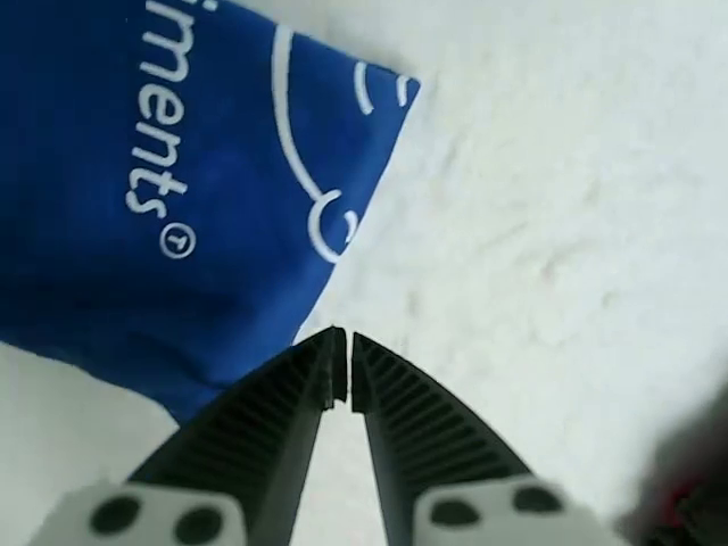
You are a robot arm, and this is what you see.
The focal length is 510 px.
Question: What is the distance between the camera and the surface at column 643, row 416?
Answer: 216 millimeters

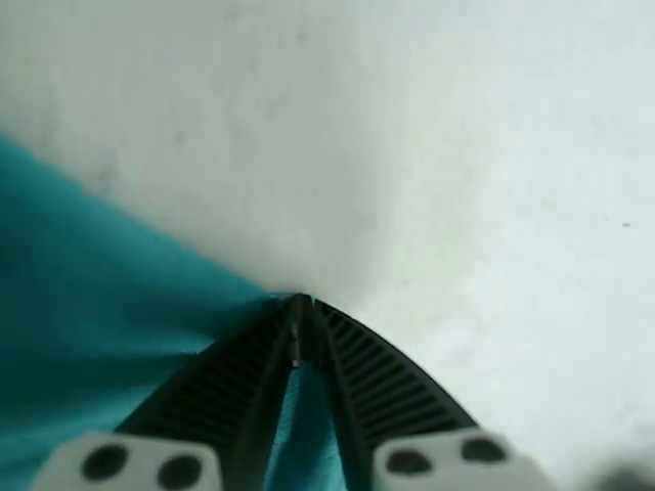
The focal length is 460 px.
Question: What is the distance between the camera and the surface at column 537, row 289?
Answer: 120 millimeters

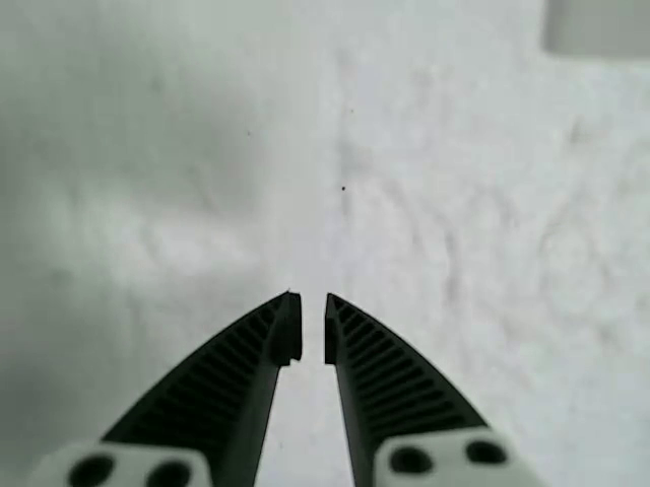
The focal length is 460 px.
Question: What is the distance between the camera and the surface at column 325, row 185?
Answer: 140 millimeters

